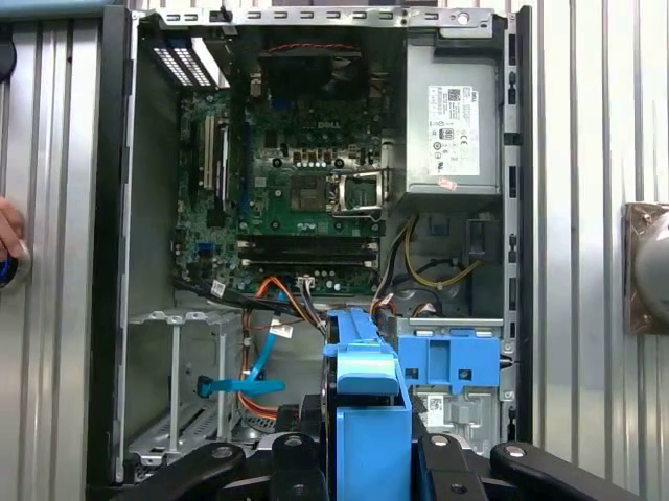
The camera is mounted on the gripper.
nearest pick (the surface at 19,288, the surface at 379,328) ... surface at 379,328
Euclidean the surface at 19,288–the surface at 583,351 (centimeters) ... 70.4
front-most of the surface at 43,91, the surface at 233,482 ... surface at 233,482
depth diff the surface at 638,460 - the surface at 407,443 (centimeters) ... 37.5
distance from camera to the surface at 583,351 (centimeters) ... 49.9
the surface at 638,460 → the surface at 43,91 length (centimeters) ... 87.0
